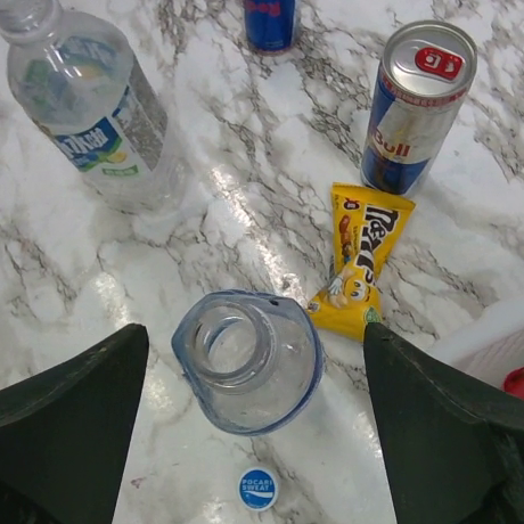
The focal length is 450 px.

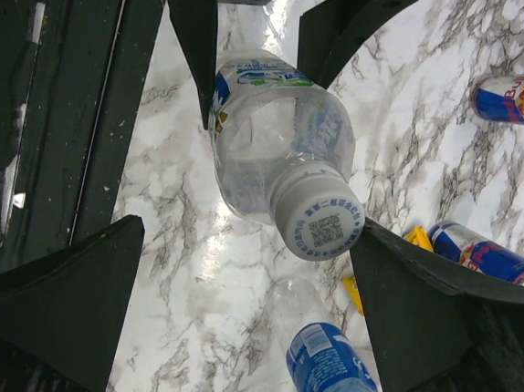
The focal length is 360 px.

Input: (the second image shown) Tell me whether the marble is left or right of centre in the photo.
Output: right
